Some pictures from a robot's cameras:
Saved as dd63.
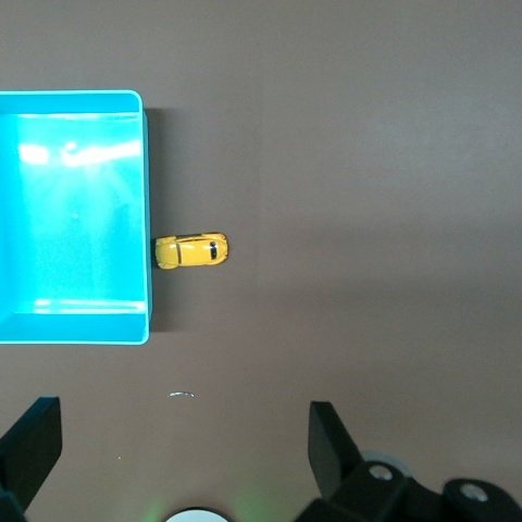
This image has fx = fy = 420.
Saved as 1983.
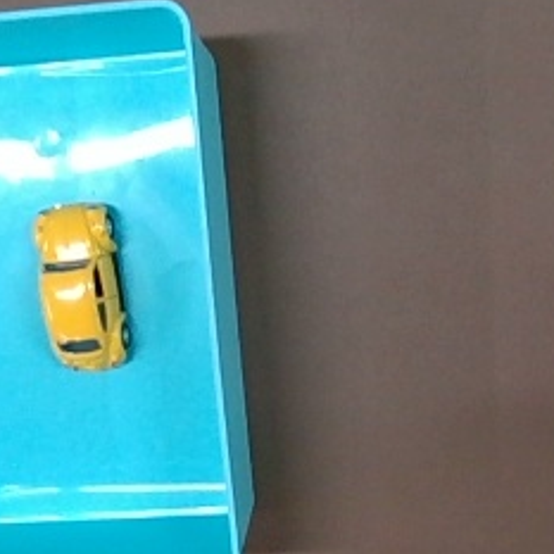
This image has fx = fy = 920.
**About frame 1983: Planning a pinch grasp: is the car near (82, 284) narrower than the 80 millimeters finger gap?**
Yes

